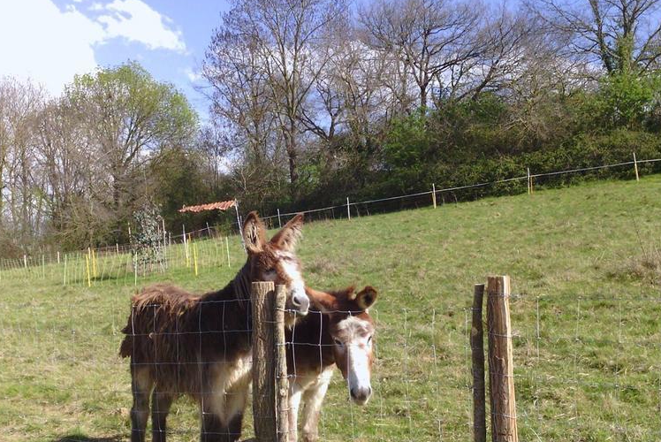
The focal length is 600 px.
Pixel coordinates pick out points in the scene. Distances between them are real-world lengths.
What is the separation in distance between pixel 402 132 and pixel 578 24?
490 inches

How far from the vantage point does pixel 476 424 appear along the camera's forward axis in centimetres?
340

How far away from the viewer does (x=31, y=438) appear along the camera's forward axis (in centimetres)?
631

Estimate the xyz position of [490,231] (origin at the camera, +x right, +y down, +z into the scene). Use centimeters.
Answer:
(491, 32, 1847)

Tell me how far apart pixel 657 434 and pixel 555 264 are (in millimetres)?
7798

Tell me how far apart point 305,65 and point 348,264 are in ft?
79.1

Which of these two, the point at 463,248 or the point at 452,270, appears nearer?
the point at 452,270

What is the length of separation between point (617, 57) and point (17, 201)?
121 feet

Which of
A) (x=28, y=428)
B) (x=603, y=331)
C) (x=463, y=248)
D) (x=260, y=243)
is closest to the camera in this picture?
(x=260, y=243)

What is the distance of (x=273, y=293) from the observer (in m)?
4.24

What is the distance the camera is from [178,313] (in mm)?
5118

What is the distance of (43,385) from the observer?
8223 mm

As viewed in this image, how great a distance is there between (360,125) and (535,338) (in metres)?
29.0

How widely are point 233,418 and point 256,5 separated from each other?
34484 millimetres

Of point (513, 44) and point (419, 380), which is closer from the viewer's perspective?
point (419, 380)

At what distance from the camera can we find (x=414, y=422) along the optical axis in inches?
240

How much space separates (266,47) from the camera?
118 ft

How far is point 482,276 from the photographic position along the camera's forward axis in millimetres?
12277

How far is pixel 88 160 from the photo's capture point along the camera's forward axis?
1500 inches

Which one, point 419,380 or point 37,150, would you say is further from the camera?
point 37,150

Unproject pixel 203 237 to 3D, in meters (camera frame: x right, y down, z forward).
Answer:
(-6.44, 0.83, 30.24)

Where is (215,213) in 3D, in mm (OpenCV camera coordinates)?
(-7421, -478, 38379)

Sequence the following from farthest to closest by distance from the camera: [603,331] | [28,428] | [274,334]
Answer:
[603,331], [28,428], [274,334]
